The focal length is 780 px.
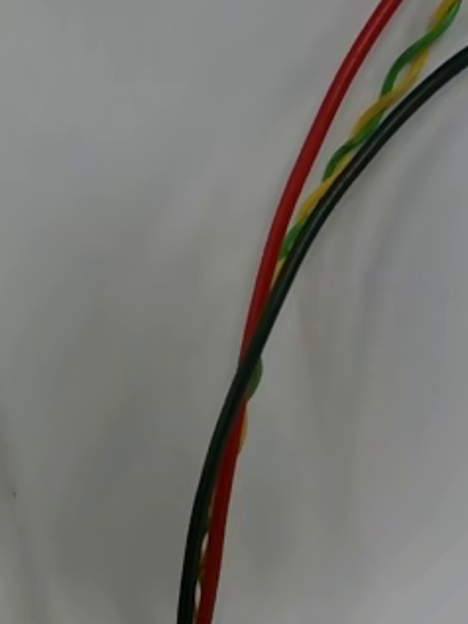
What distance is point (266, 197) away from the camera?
10.2 cm

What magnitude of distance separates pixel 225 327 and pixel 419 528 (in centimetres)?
4.1

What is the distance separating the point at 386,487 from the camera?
0.110m

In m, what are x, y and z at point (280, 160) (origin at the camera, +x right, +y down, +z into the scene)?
(0.006, -0.019, 0.101)

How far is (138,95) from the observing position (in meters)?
0.100

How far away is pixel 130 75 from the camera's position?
10.0cm

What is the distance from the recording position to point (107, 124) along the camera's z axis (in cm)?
10.1

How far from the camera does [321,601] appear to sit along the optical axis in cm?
11.6

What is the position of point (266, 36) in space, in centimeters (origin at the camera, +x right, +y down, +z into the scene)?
(0.4, -3.3, 9.8)

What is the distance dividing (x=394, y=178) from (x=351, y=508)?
0.047 meters

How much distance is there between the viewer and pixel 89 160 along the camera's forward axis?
0.102 m

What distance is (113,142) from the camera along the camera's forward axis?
0.102m

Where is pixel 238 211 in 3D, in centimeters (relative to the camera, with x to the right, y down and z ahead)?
(0.1, -1.3, 10.3)

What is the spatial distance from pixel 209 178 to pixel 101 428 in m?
0.038

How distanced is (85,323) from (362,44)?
0.050m

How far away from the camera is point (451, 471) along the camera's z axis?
10.9 cm

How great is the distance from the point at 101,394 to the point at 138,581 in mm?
31

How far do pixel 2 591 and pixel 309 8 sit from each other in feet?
0.312
